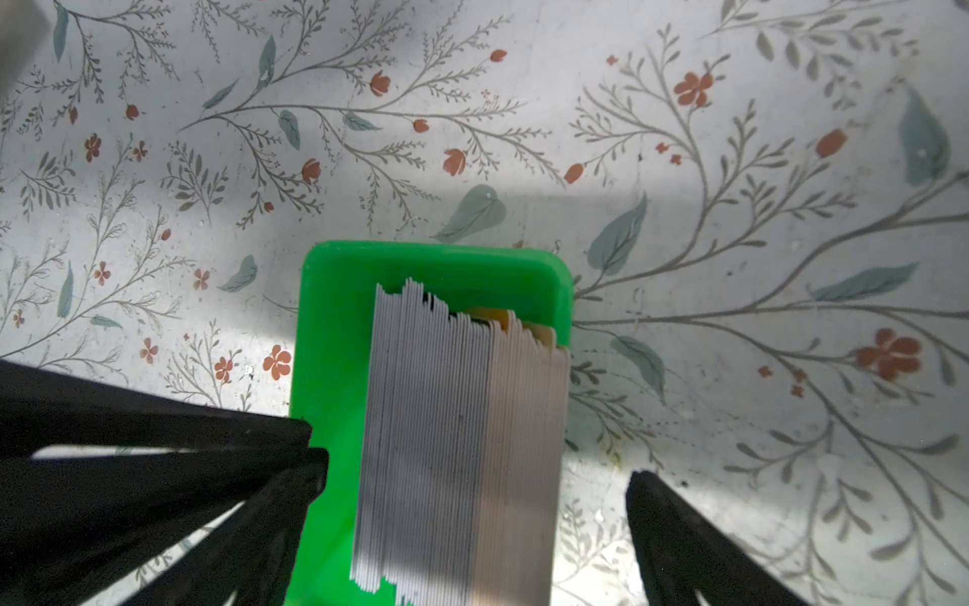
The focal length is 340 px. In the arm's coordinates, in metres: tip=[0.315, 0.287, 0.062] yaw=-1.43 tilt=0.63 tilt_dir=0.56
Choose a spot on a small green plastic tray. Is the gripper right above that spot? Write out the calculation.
Small green plastic tray: at (523, 281)
Where the gripper would land: (466, 485)
Error right in the picture: about 0.016 m
Error up in the picture: about 0.055 m
Picture right, in the arm's axes = (cos(yaw), sin(yaw)) = (cos(-1.43), sin(-1.43)) = (0.140, -0.990)
Picture up, in the arm's axes = (-sin(yaw), cos(yaw)) = (0.990, 0.140)
Move = error right * picture right + error up * picture up = 0.016 * (0.140, -0.990) + 0.055 * (0.990, 0.140) = (0.057, -0.008) m
New position = tip + move = (0.315, 0.287) + (0.057, -0.008) = (0.372, 0.279) m
Length of the move = sqrt(0.057^2 + (-0.008)^2) = 0.058 m
Lined up (within 0.02 m)? 0.058 >= 0.02, so no
